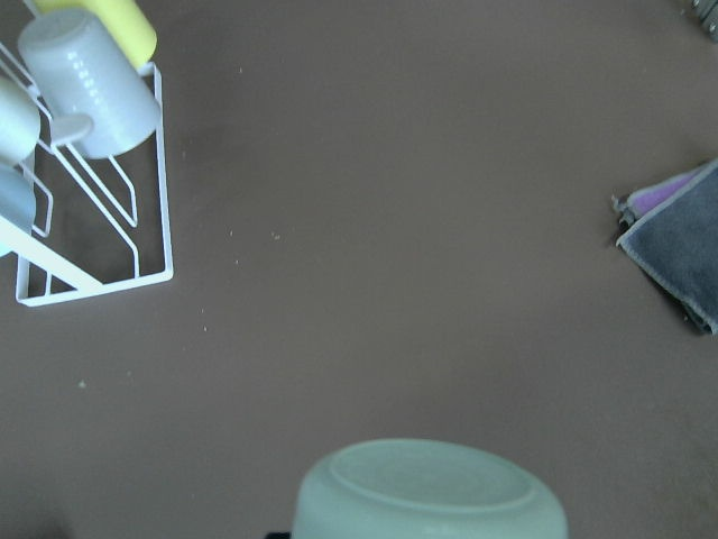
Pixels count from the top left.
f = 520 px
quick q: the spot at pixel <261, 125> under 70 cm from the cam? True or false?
true
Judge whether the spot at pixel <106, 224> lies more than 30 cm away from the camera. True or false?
true
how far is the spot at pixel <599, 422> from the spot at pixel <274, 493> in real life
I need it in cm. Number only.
25.6
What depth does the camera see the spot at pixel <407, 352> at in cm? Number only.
42.7
